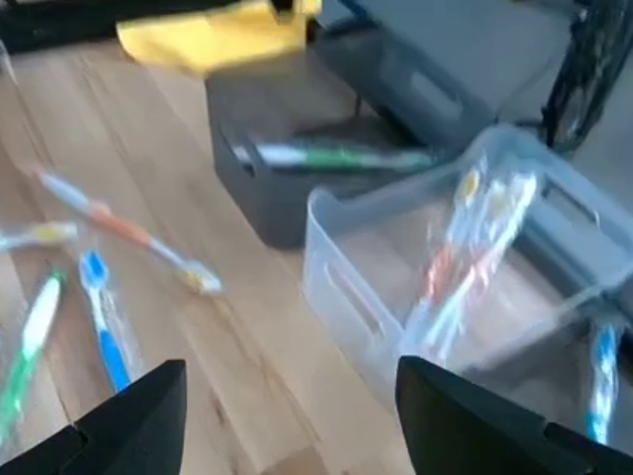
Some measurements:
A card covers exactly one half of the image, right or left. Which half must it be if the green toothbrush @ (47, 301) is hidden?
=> left
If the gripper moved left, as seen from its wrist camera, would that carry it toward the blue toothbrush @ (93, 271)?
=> yes
